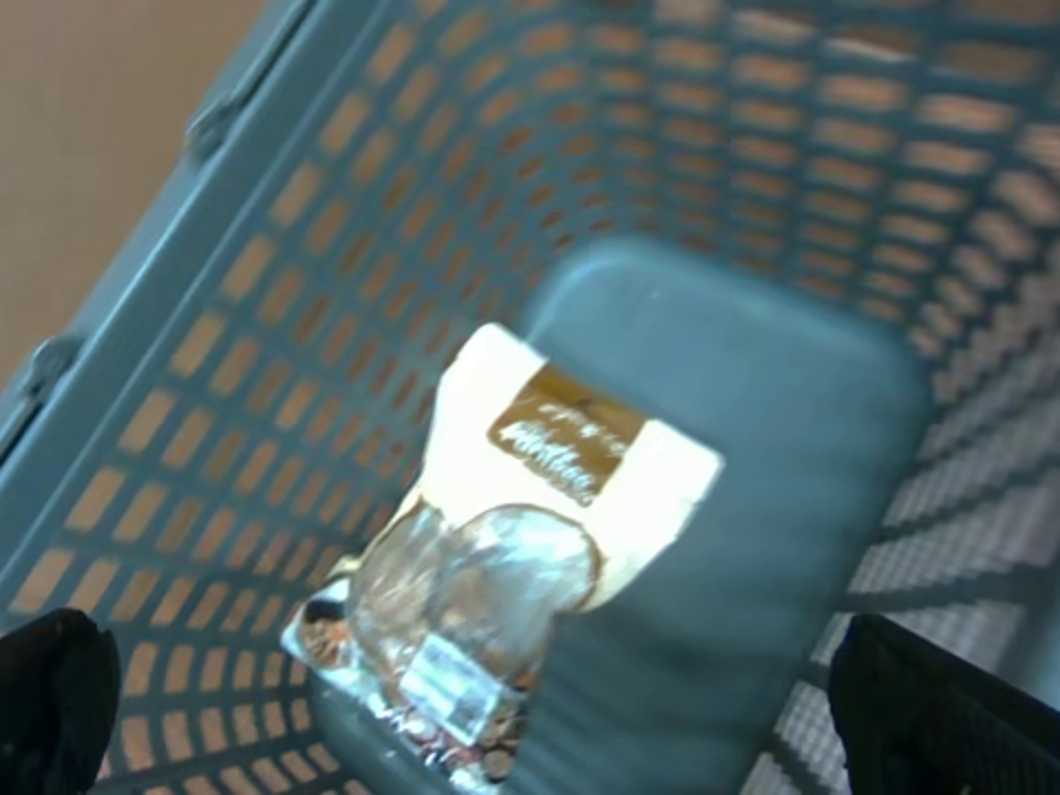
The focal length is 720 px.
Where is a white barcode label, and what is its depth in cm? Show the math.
Pixel: (451, 687)
Opposite edges: (414, 661), (488, 717)
Size in pixels = sqrt((488 - 414)^2 + (717 - 661)^2) = 93 px
Real size: about 4.9 cm
Depth = focal length * real size / size in pixels = 720 * 4.9 / 93 = 37.9 cm
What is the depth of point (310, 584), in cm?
41.0
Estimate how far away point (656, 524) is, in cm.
38.0
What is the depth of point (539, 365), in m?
0.414
